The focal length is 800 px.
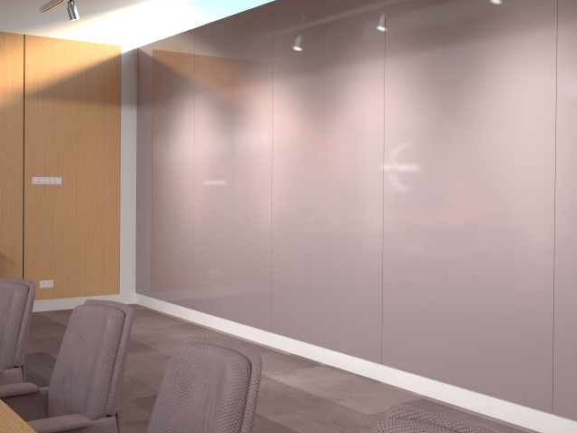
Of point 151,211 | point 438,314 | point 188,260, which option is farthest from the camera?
point 151,211

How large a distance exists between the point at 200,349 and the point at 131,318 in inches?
26.2

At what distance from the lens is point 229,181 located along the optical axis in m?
7.76

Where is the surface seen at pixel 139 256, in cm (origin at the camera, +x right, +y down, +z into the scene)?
(-175, 47, 967)

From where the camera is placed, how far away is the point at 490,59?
4.88 metres

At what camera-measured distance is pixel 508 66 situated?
187 inches

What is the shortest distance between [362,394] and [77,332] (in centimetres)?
273

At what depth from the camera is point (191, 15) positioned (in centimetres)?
918

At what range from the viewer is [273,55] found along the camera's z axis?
23.1 feet

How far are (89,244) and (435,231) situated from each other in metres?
5.26

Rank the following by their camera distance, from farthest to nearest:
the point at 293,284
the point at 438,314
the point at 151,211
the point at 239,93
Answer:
the point at 151,211 > the point at 239,93 > the point at 293,284 > the point at 438,314

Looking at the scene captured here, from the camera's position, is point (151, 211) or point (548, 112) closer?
point (548, 112)

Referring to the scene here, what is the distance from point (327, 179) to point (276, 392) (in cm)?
175

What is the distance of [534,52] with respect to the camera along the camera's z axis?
458 centimetres

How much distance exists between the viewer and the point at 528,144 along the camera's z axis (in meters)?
4.63

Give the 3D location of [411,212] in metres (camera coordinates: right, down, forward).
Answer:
(0.85, -0.03, 5.53)

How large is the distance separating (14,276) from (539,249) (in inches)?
248

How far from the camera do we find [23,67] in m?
8.99

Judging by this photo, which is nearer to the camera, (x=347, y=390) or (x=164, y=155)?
(x=347, y=390)

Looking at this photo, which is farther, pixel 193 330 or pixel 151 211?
pixel 151 211

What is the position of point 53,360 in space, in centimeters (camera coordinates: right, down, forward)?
(-187, 115, 665)

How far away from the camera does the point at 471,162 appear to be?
198 inches

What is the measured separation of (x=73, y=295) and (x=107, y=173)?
1437 mm
